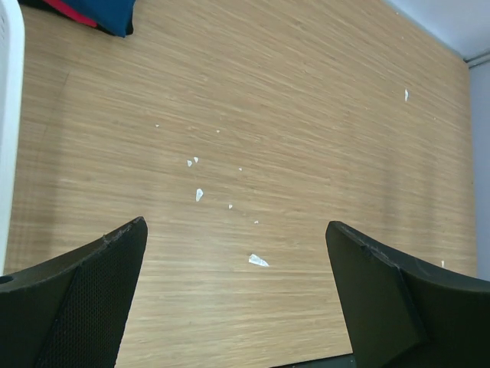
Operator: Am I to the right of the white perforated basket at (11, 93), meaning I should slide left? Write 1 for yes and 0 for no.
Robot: 1
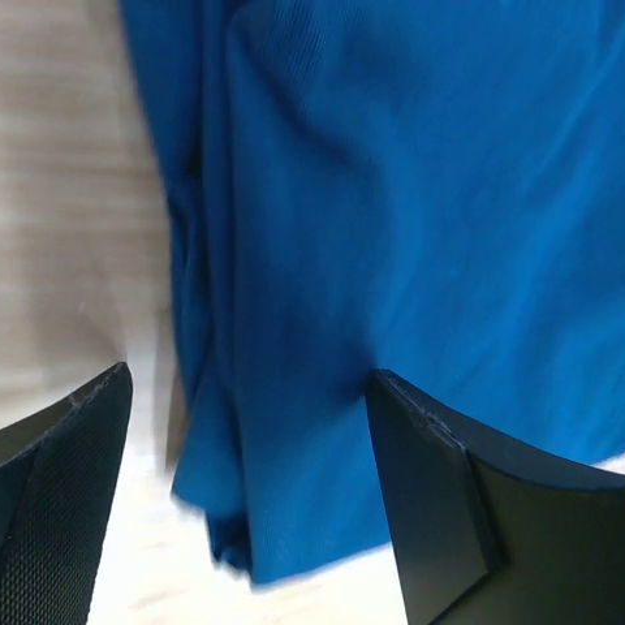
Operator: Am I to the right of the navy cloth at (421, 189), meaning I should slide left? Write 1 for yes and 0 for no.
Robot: 0
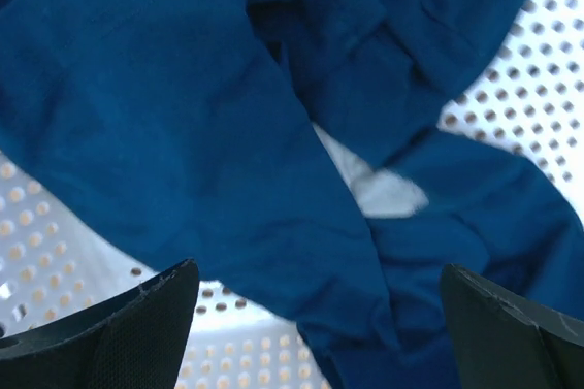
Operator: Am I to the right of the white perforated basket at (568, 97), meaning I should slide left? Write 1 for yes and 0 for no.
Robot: 0
